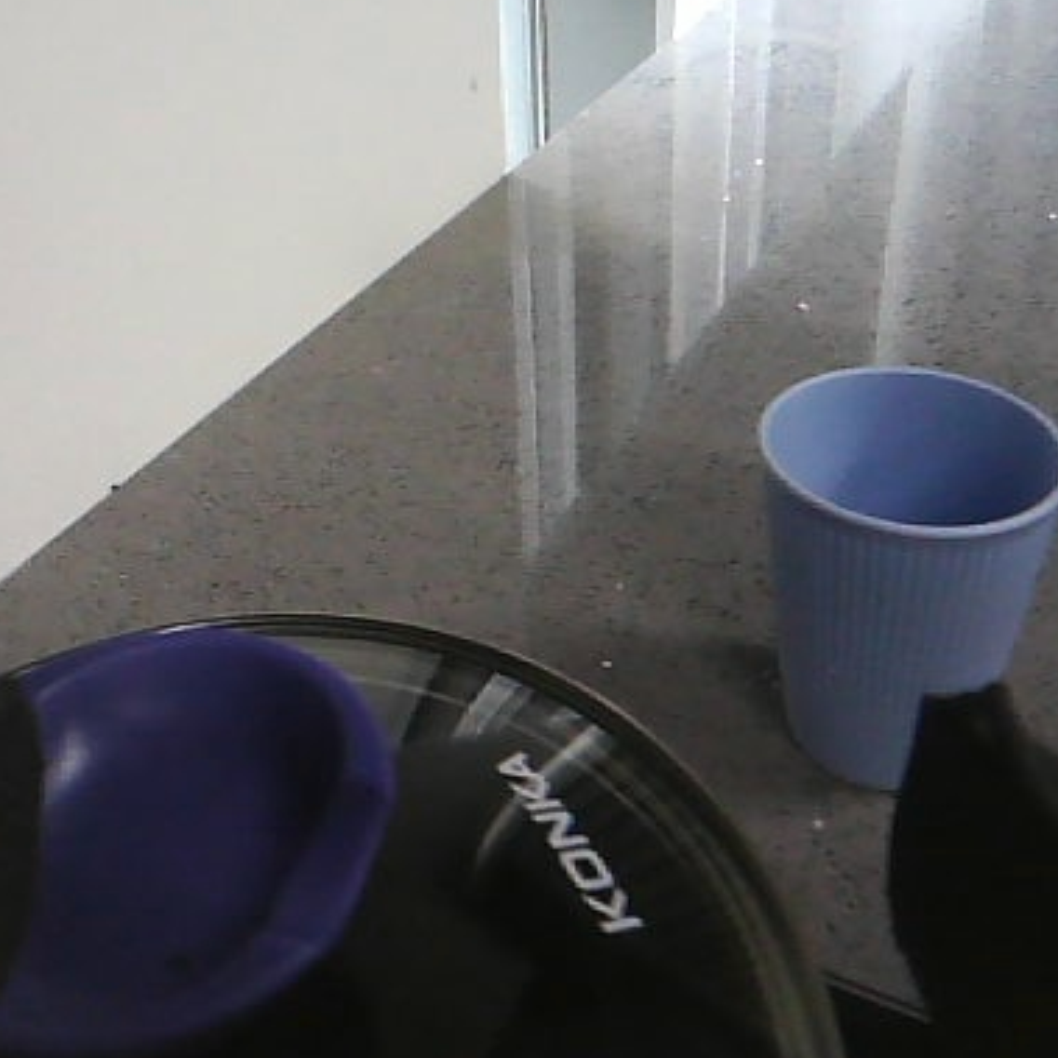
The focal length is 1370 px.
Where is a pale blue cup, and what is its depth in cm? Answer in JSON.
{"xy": [919, 481], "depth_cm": 42.0}
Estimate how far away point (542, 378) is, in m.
0.630
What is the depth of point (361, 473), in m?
0.572
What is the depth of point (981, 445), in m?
0.406
